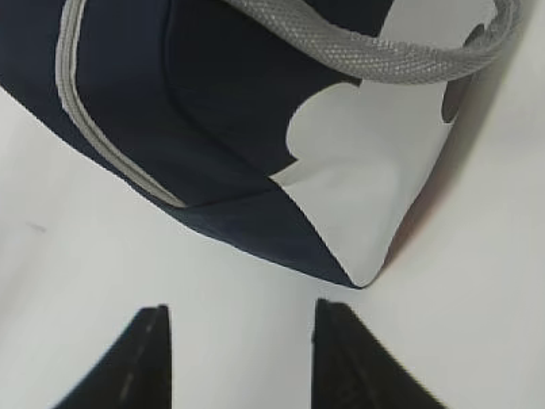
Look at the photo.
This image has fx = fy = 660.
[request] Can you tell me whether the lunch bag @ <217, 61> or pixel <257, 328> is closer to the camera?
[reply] lunch bag @ <217, 61>
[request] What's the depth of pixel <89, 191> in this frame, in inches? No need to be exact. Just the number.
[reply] 22
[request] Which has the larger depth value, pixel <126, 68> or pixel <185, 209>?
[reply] pixel <185, 209>
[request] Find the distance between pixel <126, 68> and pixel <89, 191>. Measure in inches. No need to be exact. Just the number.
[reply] 13
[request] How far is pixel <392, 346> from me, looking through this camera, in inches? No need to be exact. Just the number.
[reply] 14
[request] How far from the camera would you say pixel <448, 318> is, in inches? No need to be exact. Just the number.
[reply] 14
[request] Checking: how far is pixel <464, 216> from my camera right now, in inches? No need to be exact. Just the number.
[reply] 14
